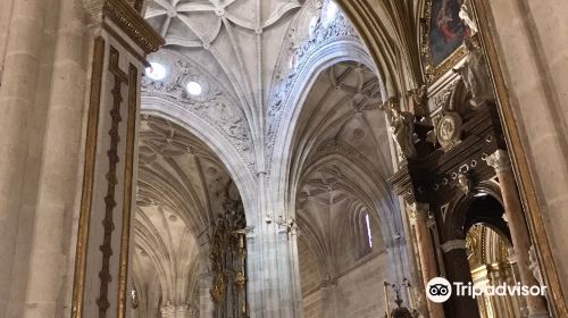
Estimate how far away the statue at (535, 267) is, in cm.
531.8
